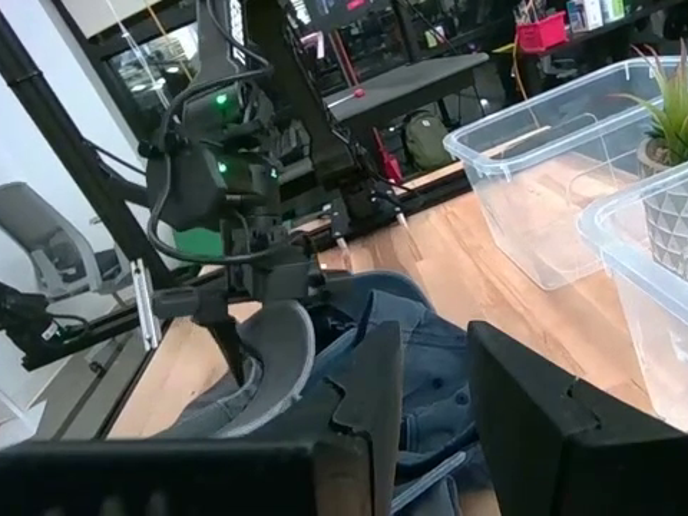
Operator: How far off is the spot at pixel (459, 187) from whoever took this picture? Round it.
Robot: 80 cm
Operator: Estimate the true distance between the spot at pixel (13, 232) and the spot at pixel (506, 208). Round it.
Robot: 308 cm
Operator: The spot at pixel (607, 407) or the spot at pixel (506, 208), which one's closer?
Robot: The spot at pixel (607, 407)
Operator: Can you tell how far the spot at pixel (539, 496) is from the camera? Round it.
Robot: 6 cm
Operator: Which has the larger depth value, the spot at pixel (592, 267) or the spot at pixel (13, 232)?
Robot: The spot at pixel (13, 232)
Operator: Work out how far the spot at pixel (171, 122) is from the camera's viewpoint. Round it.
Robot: 39 cm
